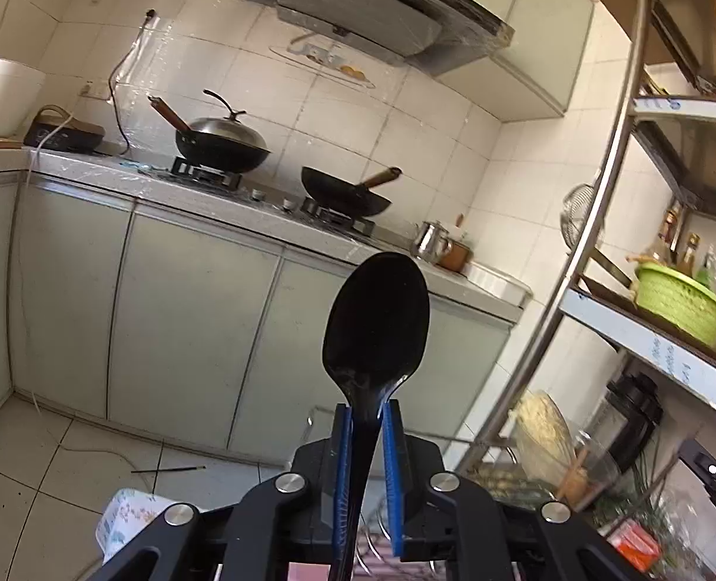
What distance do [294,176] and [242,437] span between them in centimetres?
95.4

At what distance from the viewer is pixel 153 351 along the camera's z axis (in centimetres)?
83.4

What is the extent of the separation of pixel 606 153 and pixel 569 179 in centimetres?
63.9

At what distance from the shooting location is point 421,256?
1297mm

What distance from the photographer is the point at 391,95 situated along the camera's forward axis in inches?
52.39

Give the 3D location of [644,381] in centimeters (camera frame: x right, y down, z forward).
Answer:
(58.7, 17.3, 55.5)

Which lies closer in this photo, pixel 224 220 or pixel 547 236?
pixel 224 220

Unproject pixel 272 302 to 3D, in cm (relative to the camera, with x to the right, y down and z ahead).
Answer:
(-21.3, 2.8, 88.8)

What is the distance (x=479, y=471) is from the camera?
1.933 ft

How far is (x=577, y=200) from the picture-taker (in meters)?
0.551

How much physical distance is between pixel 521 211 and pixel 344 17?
99.2 cm

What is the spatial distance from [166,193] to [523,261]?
1109mm

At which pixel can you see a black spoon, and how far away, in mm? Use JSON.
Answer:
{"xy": [375, 333], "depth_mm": 128}

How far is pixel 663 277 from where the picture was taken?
0.392 metres

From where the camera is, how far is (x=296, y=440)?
1039 mm

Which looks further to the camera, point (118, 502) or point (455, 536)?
point (118, 502)

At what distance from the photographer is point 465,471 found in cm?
60.1

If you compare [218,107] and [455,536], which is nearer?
[455,536]
